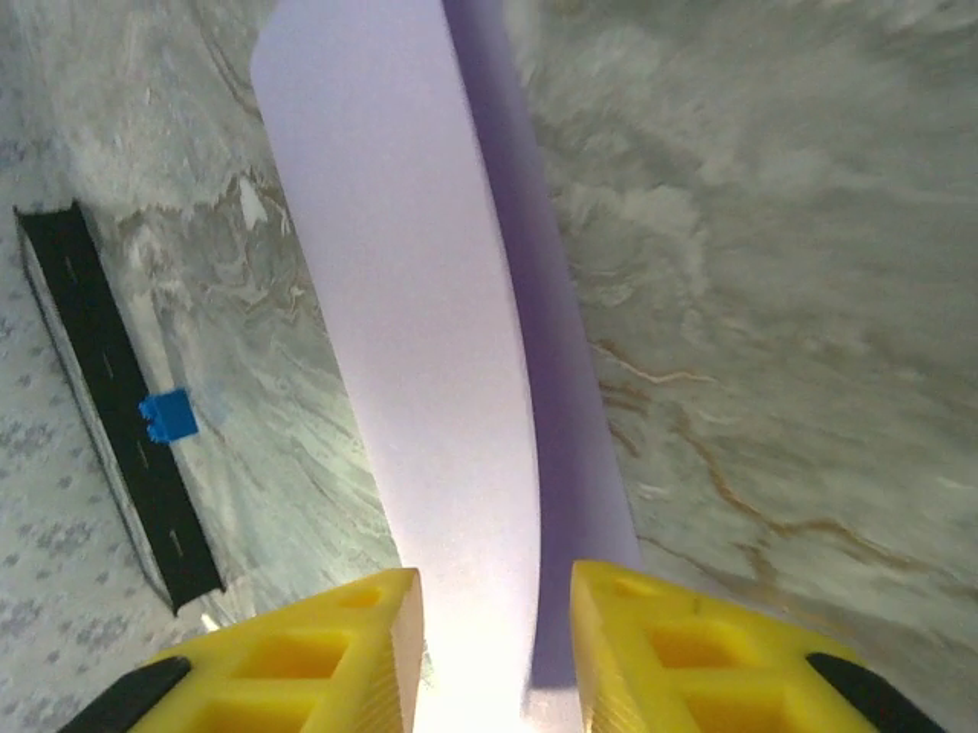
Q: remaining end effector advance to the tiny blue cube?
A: 10.6 in
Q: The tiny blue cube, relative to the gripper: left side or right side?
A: Left
